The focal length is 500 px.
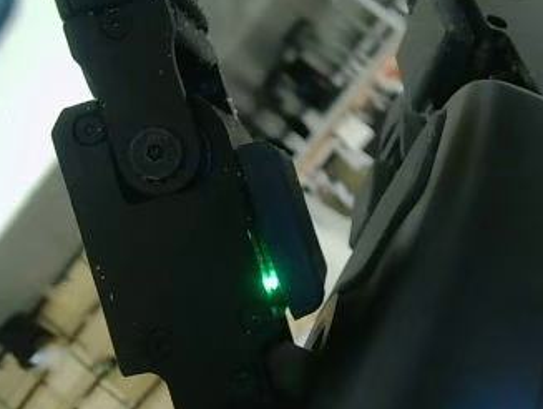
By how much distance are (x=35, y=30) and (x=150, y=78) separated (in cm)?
39.0

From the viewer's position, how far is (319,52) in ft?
13.364

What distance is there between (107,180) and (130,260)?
0.49 inches

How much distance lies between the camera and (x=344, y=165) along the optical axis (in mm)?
4416

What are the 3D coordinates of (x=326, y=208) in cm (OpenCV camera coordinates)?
(49.4, 3.7, 443.2)

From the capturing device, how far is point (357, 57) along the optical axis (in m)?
4.067

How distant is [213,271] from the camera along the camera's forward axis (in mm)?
75

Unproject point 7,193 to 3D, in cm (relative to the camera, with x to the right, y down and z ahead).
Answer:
(-28.1, -1.2, 55.8)

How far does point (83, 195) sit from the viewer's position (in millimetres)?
77

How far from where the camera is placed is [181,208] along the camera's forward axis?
2.99 inches

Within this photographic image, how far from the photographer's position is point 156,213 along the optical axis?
0.076 m

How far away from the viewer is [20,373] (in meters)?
3.228

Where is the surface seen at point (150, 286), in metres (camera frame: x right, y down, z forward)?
(-0.018, 0.012, 0.076)

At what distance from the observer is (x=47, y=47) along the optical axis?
435 mm
